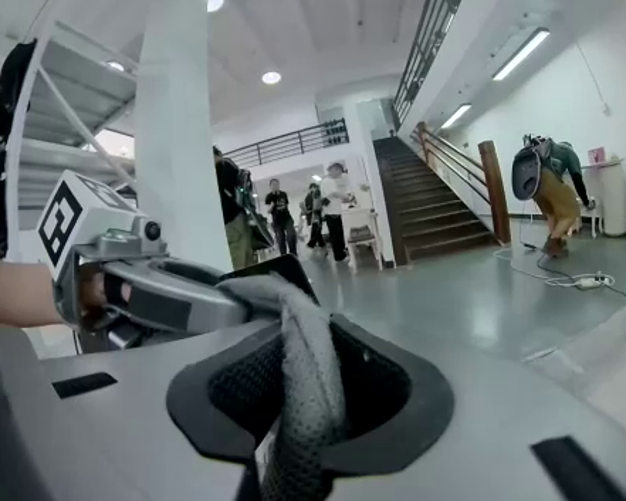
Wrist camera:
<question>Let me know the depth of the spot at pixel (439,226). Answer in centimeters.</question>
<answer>267.1</answer>
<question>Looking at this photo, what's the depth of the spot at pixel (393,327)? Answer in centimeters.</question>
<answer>131.2</answer>
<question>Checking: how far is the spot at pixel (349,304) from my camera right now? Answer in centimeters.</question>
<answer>179.1</answer>
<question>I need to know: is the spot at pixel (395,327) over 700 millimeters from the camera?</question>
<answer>Yes.</answer>
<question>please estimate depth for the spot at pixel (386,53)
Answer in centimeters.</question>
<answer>485.6</answer>
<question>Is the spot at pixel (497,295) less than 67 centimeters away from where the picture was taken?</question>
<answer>No.</answer>
